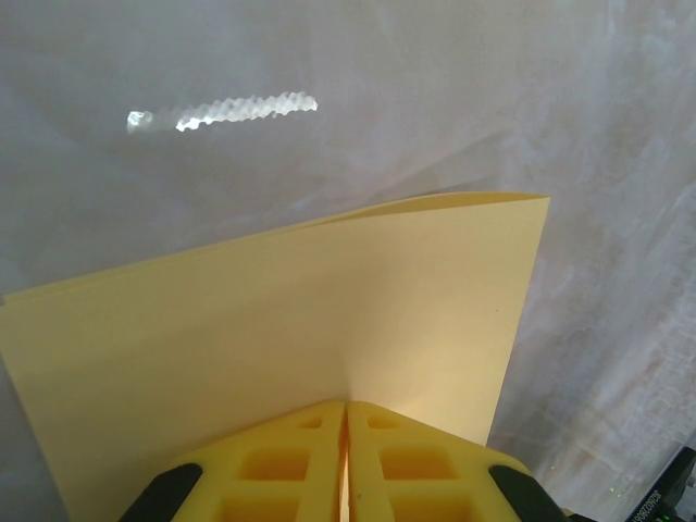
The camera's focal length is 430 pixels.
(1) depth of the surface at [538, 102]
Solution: 10.0 cm.
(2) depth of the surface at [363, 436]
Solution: 7.2 cm.
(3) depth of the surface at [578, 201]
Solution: 12.6 cm.
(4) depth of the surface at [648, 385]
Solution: 24.6 cm.
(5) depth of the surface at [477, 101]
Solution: 8.7 cm.
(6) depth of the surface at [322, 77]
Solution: 6.5 cm.
